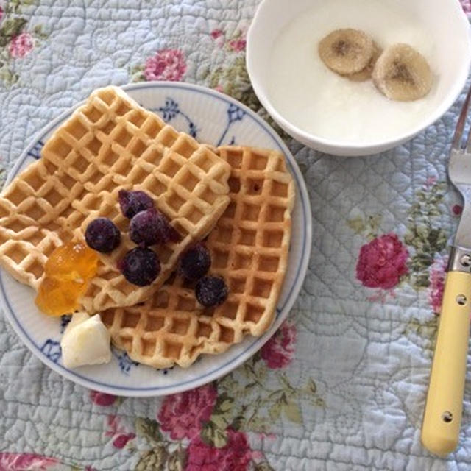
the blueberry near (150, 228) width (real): 1.9 cm
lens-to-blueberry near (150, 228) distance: 55.4 cm
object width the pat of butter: 2.7 cm
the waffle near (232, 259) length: 12.4 cm
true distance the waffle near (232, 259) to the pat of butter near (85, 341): 8.9 cm
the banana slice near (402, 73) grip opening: 2.9 cm
